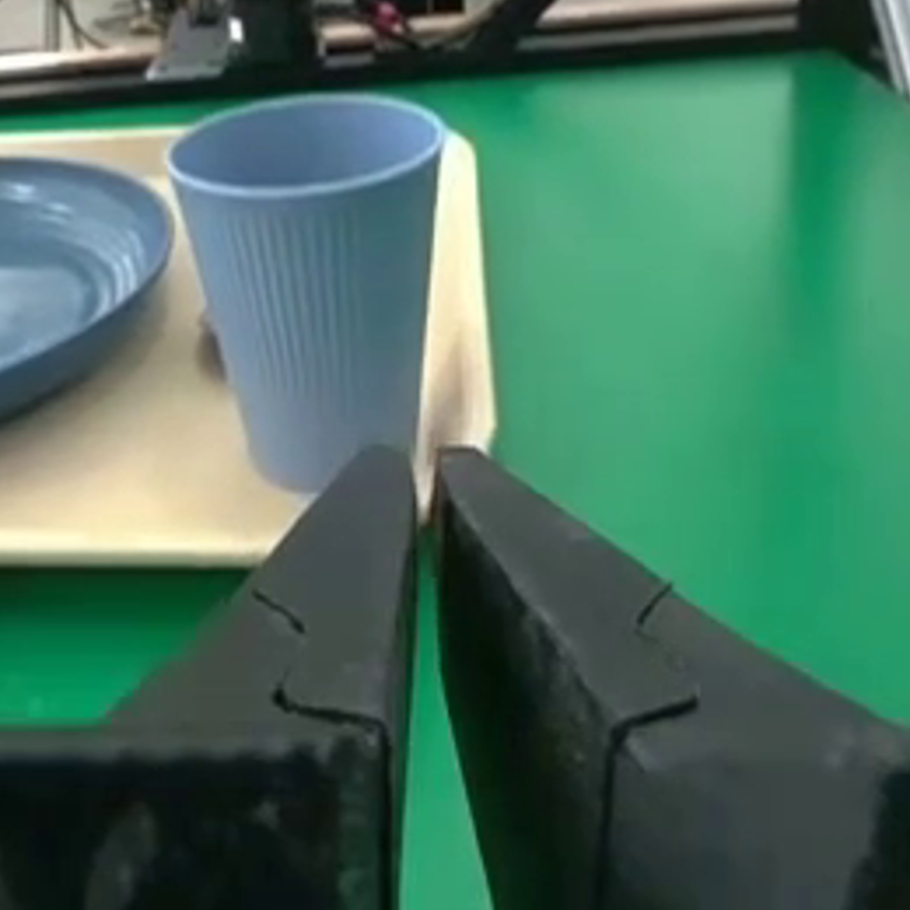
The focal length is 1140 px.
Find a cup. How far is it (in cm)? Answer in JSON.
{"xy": [309, 285], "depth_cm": 29.2}
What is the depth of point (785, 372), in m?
0.380
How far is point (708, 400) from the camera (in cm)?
37.1
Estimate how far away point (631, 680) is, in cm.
6.2
